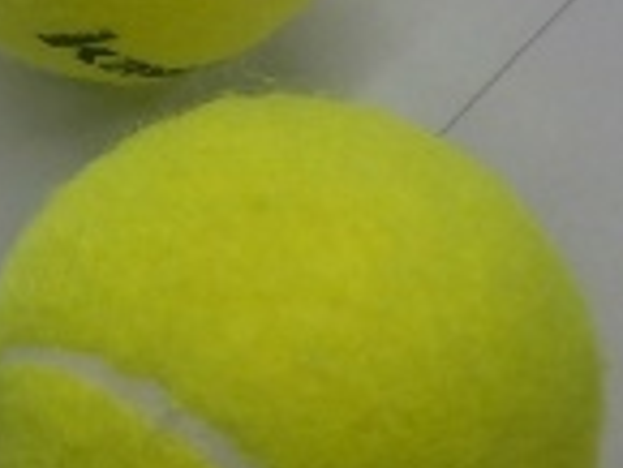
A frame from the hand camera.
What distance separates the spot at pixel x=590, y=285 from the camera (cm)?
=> 15.2 centimetres
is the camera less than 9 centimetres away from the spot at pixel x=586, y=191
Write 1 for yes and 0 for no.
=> 0
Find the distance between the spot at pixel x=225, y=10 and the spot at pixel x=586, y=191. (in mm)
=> 72 millimetres
